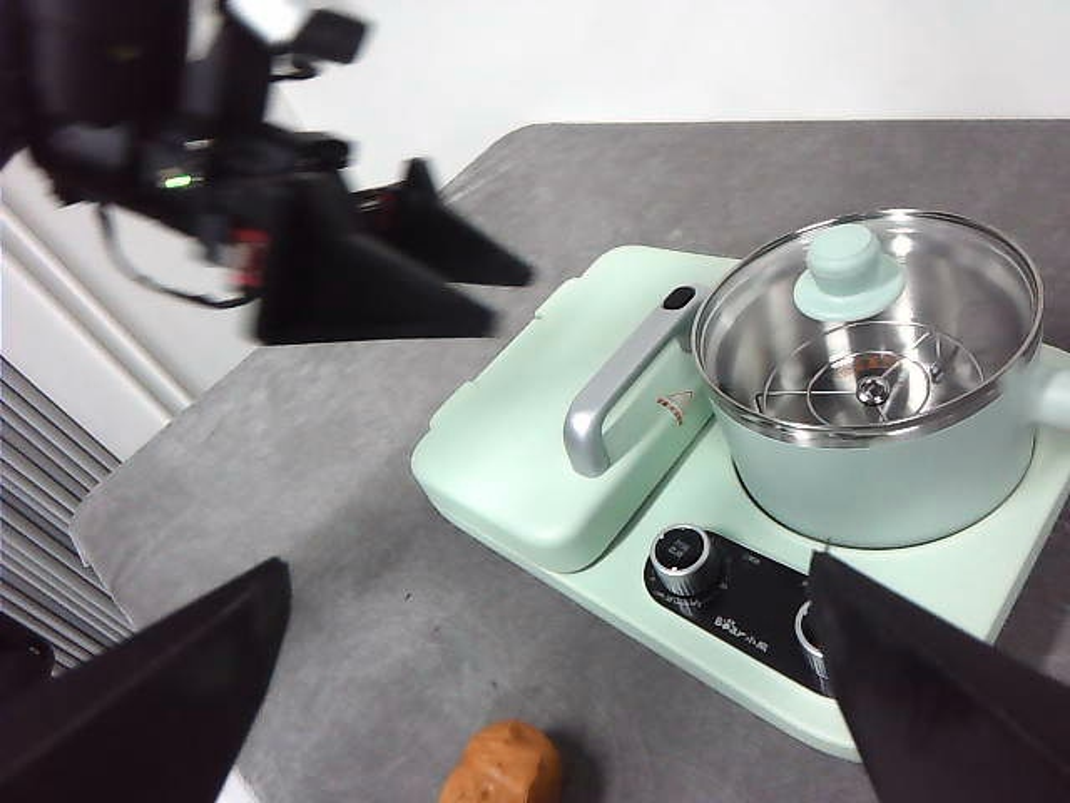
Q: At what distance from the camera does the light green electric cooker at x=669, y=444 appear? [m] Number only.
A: 0.456
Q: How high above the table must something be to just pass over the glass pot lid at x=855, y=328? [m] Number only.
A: 0.186
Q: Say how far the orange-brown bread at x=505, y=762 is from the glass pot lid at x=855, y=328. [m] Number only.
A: 0.273
